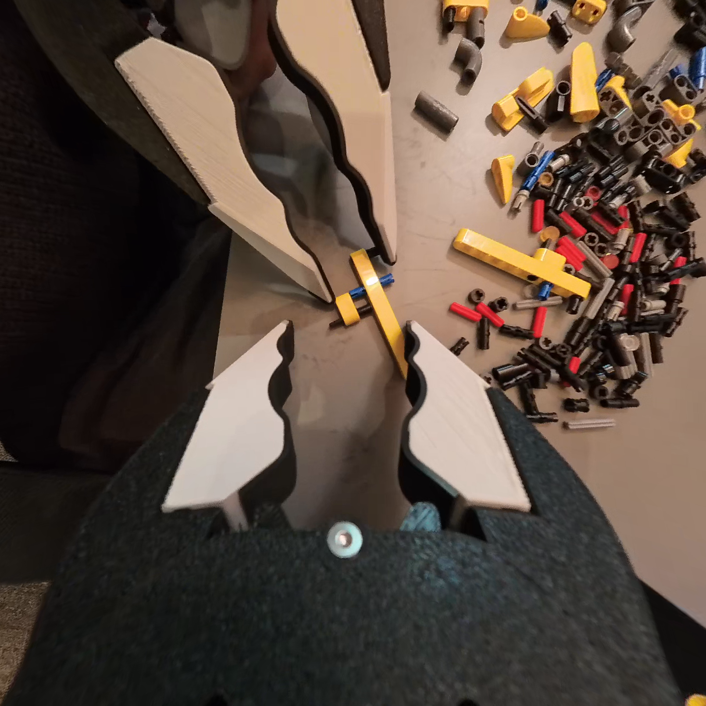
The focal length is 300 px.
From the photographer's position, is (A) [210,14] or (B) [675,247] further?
(B) [675,247]

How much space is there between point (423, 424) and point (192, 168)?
111 millimetres

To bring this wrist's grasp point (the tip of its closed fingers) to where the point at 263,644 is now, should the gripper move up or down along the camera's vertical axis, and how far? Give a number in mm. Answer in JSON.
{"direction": "down", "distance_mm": 55}

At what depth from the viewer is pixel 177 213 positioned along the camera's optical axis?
0.795ft

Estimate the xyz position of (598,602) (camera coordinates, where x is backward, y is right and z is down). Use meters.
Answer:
(-0.048, 0.040, 0.041)

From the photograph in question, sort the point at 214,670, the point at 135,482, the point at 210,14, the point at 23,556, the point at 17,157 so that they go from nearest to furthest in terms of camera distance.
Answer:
1. the point at 214,670
2. the point at 135,482
3. the point at 210,14
4. the point at 17,157
5. the point at 23,556

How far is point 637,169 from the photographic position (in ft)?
0.514

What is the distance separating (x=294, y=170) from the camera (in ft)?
0.517

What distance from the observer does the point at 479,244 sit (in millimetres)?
149

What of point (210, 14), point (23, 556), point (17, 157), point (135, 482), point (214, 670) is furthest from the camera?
point (23, 556)

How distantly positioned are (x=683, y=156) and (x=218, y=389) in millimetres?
246

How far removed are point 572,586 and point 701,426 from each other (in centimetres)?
17.7

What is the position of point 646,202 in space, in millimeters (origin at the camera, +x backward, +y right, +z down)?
(-157, 156, -80)

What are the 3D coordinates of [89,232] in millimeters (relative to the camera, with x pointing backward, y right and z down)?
(-182, -162, -74)

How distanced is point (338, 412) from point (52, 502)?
0.256 m

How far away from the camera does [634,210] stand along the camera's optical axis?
0.150m

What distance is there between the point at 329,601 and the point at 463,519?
34mm

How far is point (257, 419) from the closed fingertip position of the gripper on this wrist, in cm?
8.3

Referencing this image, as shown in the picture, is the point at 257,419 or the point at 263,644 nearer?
the point at 263,644

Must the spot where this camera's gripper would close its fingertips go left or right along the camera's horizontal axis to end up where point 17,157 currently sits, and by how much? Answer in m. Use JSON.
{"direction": "left", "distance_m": 0.167}

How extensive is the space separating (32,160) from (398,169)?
188 millimetres

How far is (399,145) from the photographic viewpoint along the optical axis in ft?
0.519

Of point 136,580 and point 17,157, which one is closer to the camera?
point 136,580

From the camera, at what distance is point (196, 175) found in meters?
0.101

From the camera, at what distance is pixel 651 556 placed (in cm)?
15.1

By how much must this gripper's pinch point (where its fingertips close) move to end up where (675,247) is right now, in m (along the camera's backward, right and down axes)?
(-0.001, 0.167, -0.040)

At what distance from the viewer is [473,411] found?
0.277ft
